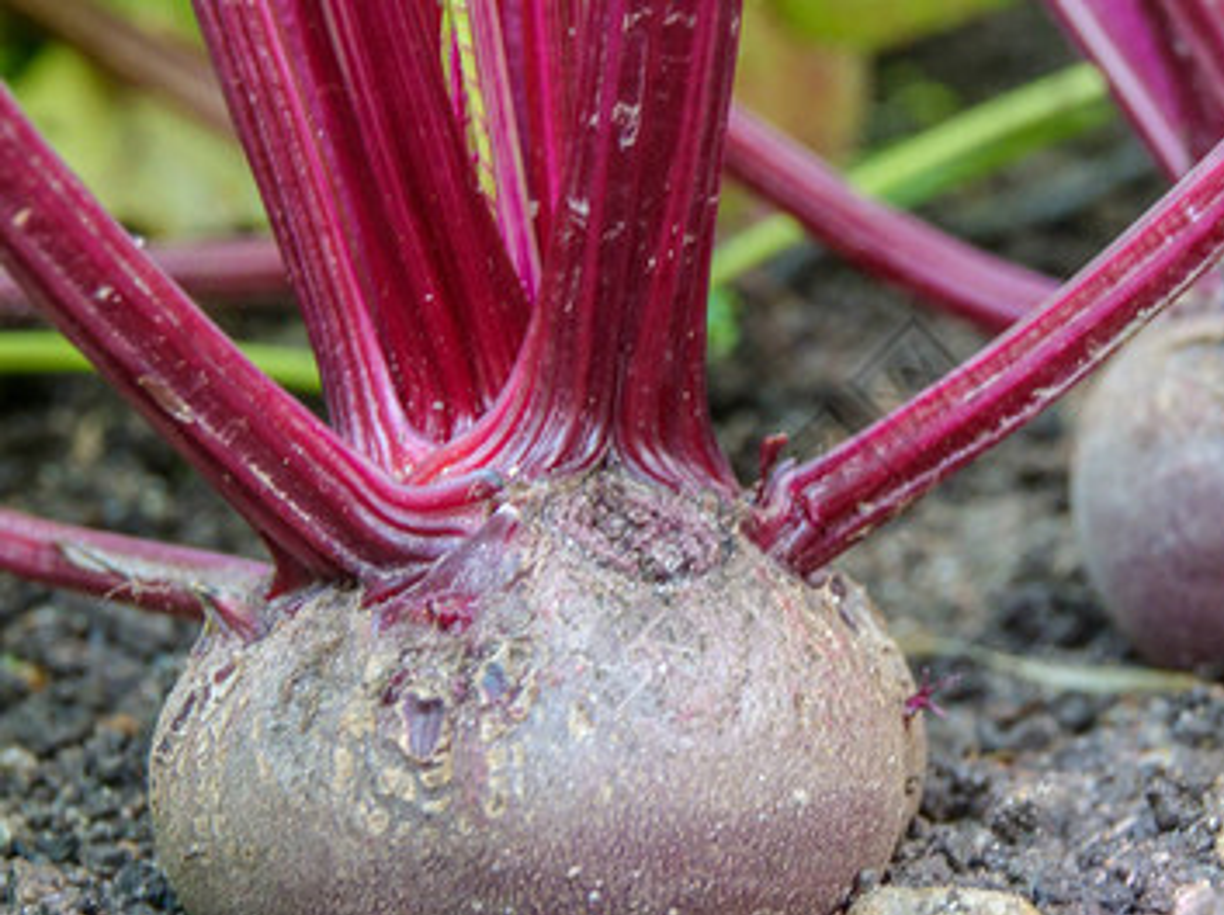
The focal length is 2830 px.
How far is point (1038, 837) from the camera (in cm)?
32.5
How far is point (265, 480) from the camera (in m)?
0.293
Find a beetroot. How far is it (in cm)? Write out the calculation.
Pixel: (542, 753)
Edges: (154, 809), (910, 691)
Apparent span = sqrt((910 - 154)^2 + (809 - 691)^2) = 765 px
Real span ≈ 8.0 cm
Distance from the camera = focal length * real span / apparent span = 2830 * 8.0 / 765 = 29.6 cm
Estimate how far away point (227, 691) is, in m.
0.306
